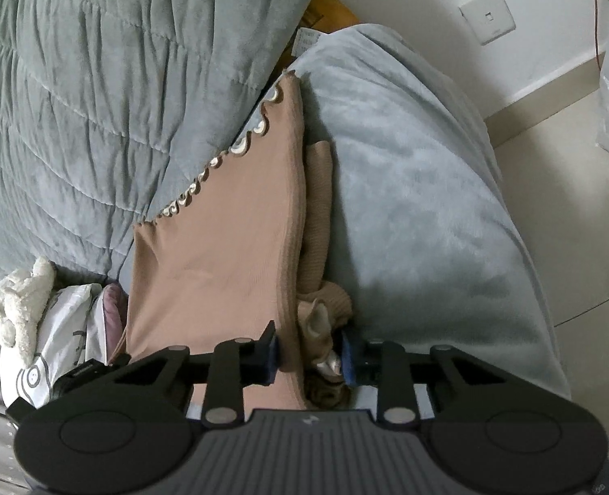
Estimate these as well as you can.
Which is farther out, the spot at pixel (187,176) or the spot at pixel (143,107)?
[A] the spot at pixel (143,107)
[B] the spot at pixel (187,176)
B
The spot at pixel (85,320) or the spot at pixel (152,164), farther from camera?
[A] the spot at pixel (152,164)
[B] the spot at pixel (85,320)
B
Could you estimate how far the spot at pixel (560,262) is from the camera?
[A] 26 centimetres
[B] 53 centimetres
B
How far off is the spot at pixel (187,176) from the spot at pixel (152,164)? A rough figure will do.
6 centimetres
Compute the depth of the spot at pixel (75,323) in camera coordinates.
[A] 84 centimetres
[B] 46 centimetres
B
distance from the spot at pixel (85,320) to the spot at pixel (143,107)?
[A] 9 centimetres
[B] 21 centimetres
[C] 44 centimetres
C
How far back from the lens is the spot at pixel (63,248)?
[A] 28 centimetres
[B] 50 centimetres
[C] 89 centimetres
B
how far between the spot at pixel (560,262) and the spot at pixel (63,248)
[A] 187 centimetres
[B] 112 centimetres
B
